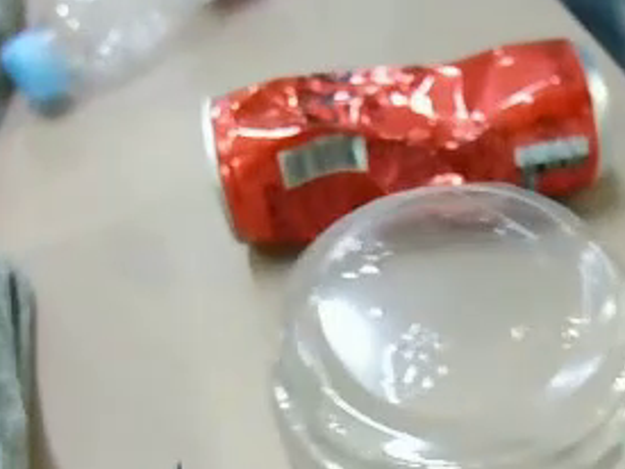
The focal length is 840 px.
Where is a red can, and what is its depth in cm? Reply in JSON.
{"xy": [303, 149], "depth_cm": 25.3}
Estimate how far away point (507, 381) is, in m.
0.115
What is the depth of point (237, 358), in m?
0.257
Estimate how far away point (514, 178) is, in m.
0.256
